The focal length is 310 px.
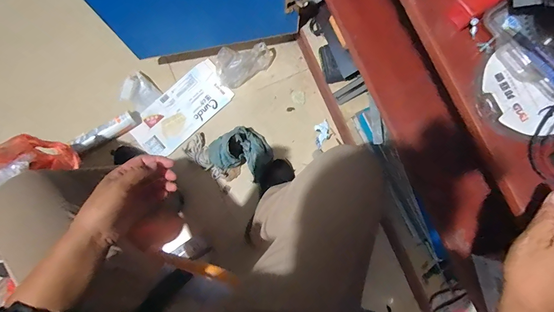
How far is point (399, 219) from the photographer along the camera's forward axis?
33.10 inches

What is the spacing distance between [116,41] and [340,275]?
4.661ft

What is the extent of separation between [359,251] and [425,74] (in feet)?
1.265

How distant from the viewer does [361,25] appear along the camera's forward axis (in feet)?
2.268

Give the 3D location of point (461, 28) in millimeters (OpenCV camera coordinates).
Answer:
(253, -175, 427)

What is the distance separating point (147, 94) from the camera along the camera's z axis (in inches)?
39.04

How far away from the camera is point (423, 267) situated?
0.816 meters

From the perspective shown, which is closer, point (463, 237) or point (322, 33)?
point (463, 237)

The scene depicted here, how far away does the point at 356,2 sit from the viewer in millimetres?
689

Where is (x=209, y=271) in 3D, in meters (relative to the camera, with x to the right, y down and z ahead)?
(-0.126, 0.214, 0.580)

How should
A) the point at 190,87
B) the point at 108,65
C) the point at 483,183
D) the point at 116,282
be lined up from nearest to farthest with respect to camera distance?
the point at 116,282 → the point at 483,183 → the point at 190,87 → the point at 108,65

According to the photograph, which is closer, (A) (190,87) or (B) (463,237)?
(B) (463,237)

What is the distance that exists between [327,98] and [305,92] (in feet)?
0.435

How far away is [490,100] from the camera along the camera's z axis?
0.401 metres

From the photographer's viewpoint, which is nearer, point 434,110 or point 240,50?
point 434,110

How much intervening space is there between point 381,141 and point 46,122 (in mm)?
1931

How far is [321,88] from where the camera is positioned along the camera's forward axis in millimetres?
903

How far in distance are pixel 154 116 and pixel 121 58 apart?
715mm

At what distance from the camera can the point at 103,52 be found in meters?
1.478

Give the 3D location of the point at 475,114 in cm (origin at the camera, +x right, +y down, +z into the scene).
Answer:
(25.9, -5.4, 40.6)

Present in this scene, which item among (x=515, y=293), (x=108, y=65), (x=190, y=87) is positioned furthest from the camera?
(x=108, y=65)

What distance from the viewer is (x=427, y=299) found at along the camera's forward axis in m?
0.813

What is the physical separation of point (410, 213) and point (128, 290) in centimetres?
68.1
